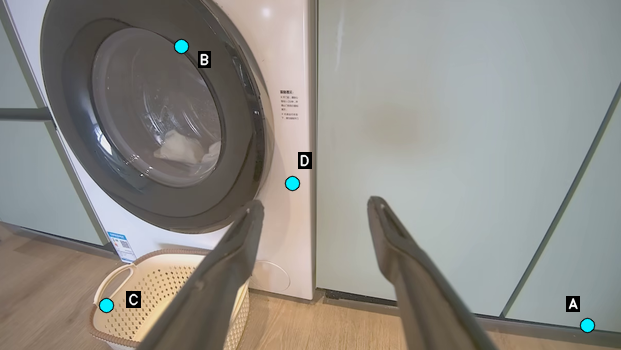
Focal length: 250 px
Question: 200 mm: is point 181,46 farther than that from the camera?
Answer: yep

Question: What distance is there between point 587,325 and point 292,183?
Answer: 722 mm

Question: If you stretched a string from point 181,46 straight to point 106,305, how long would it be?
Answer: 540 mm

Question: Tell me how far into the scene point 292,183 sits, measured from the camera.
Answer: 485 mm

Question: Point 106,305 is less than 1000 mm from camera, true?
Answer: yep

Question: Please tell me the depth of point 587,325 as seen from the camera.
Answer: 506 mm

